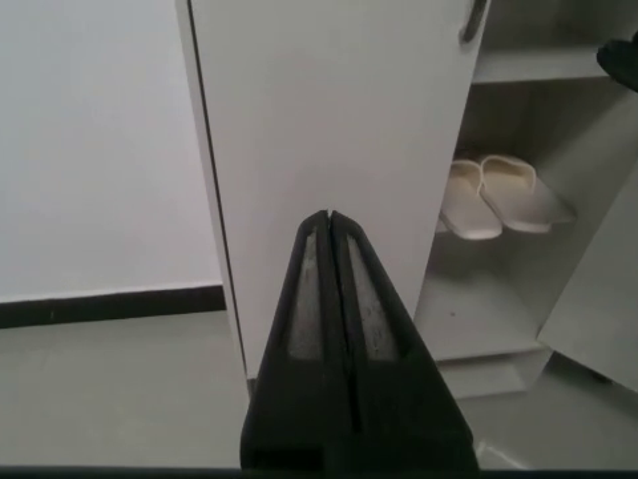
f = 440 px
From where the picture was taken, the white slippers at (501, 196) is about 63.8 cm away.
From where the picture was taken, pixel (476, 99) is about 72.0 cm away.
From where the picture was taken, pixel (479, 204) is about 62.9 cm away.
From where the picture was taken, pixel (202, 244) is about 81.2 cm away.
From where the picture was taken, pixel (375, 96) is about 40.1 cm away.
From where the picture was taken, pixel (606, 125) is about 56.5 cm away.
